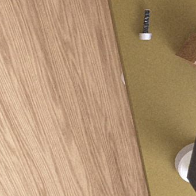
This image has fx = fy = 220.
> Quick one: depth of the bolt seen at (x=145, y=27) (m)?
Around 0.353m
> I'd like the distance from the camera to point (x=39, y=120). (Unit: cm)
Around 110.6cm
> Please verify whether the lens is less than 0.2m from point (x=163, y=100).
Nope
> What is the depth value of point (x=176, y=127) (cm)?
Around 44.2cm
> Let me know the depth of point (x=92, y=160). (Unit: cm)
Around 122.4cm
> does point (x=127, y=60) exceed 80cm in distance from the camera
Nope
